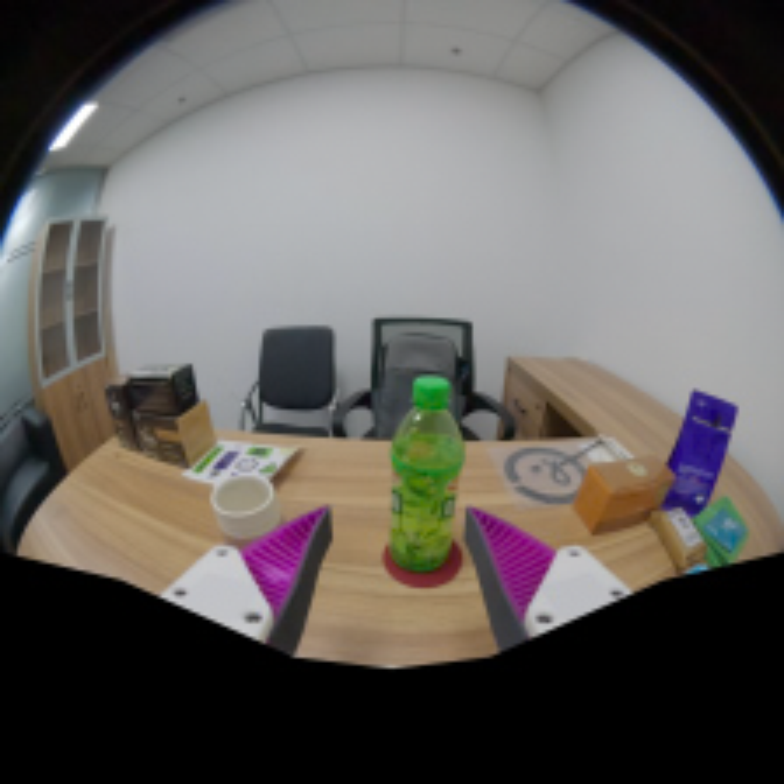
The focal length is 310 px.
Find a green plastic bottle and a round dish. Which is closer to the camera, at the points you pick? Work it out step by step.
Green plastic bottle: at (425, 481), depth ≈ 23.2 cm
Round dish: at (544, 467), depth ≈ 46.3 cm
Depths: 23.2 < 46.3
Answer: green plastic bottle
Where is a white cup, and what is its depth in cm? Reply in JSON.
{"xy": [243, 498], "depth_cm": 31.2}
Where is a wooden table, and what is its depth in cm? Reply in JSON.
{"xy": [351, 603], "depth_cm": 24.1}
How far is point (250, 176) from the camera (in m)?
1.27
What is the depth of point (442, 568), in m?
0.28
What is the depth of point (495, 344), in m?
1.60
